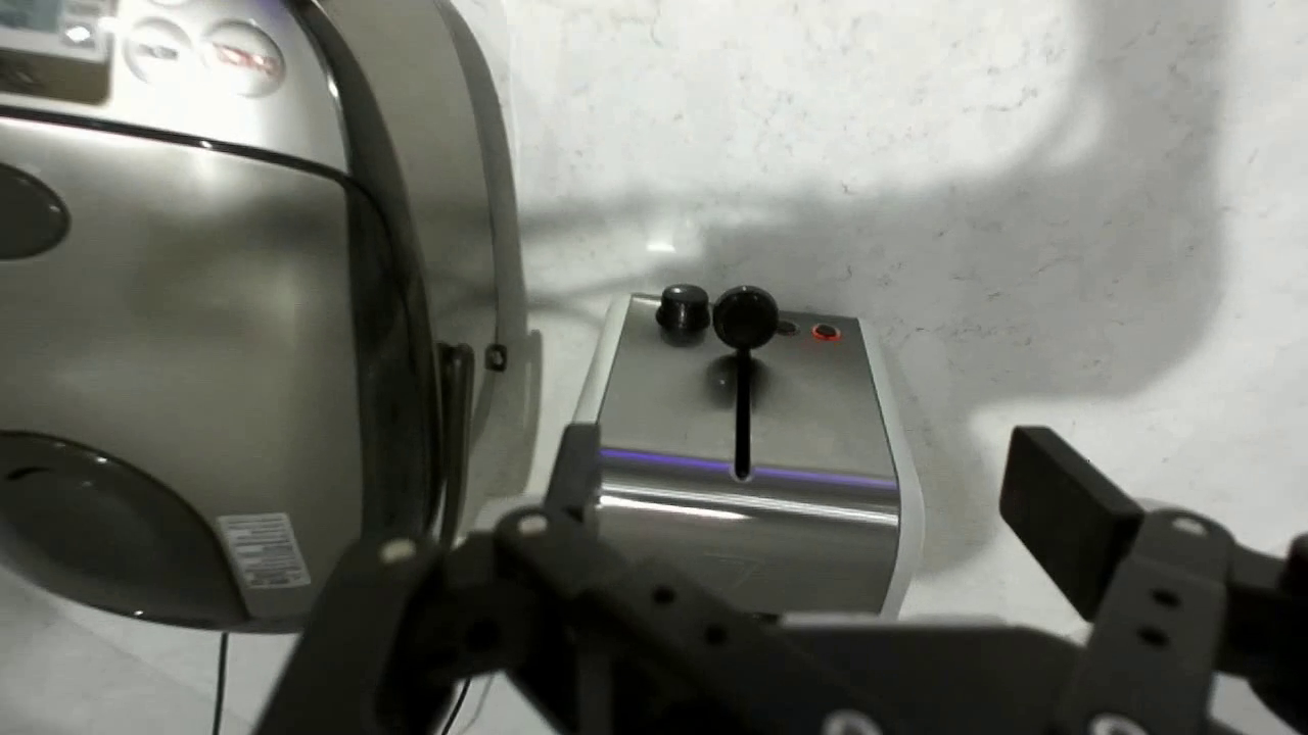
After mirroring the image top-to-bottom, which would appear higher, the round black lever knob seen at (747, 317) or the button seen at (242, 54)? Format: JSON
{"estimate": "the round black lever knob"}

If a depth image from this camera shows near things brighter, would the button seen at (242, 54) appear darker than the round black lever knob? Format: JSON
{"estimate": "no"}

Put a dot at the midpoint of the round black lever knob and the button seen at (242, 54): is the round black lever knob to the dot's right or left? Format: JSON
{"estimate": "right"}

If the image were rotated 180 degrees, which side of the round black lever knob would the button seen at (242, 54) be on, right or left? Format: JSON
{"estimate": "right"}

If you ran a tape measure from the lens to each object, which of the round black lever knob or the button seen at (242, 54) would give the smaller reading? Format: JSON
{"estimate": "the button"}

Suppose a haze effect is added that grows stronger toward the bottom of the picture; which of the button seen at (242, 54) or the round black lever knob looks hazier? Format: JSON
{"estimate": "the round black lever knob"}

